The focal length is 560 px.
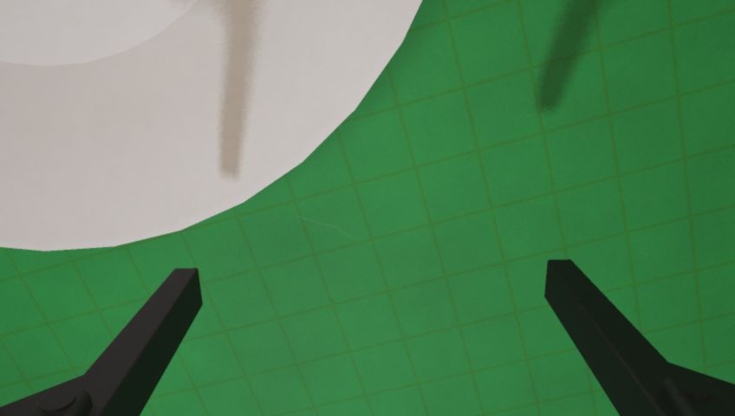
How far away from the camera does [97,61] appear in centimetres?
16.1

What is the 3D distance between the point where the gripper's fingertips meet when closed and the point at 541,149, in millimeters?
74

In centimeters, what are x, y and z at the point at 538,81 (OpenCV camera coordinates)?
(5.0, -3.7, 16.4)

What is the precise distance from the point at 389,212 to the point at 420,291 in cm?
3.1

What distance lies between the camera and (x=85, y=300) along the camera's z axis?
0.194 meters

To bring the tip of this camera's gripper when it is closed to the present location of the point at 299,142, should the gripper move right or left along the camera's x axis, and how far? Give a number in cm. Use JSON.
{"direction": "left", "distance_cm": 1.9}

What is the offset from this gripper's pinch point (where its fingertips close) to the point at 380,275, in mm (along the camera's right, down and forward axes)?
(3, 5, 57)

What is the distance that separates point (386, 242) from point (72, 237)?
0.306 feet

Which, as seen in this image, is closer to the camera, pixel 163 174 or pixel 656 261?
pixel 163 174

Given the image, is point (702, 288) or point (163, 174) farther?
point (702, 288)

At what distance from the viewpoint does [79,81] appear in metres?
0.162

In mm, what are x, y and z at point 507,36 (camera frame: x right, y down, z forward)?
(40, -49, 160)

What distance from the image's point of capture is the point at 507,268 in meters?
0.186

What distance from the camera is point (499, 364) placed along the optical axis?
20.0 cm

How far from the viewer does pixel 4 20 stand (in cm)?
15.8

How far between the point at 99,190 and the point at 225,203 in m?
0.038

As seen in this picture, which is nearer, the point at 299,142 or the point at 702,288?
the point at 299,142

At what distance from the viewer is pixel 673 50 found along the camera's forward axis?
0.160 metres

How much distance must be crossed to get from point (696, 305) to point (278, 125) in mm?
150

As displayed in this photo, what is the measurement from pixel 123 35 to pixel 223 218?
61 mm

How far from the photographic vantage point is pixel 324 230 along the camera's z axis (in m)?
0.183

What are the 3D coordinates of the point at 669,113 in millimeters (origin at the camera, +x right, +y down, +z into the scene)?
(89, -28, 166)

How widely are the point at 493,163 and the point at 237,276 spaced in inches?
3.61

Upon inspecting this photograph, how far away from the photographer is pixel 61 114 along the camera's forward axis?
0.162 meters
